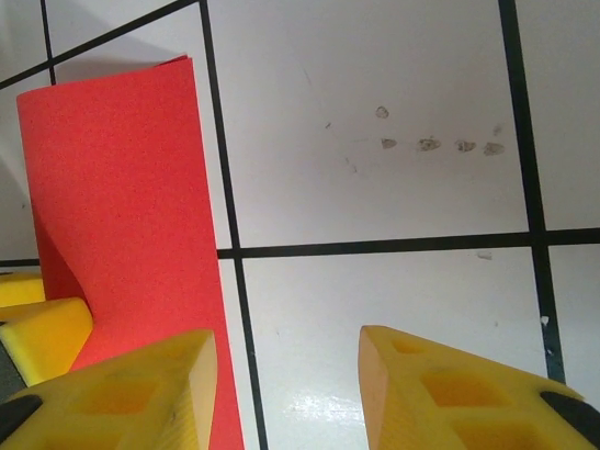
Question: Would you say the sheet at pixel (117, 209) is left or right of the gripper?
Answer: left

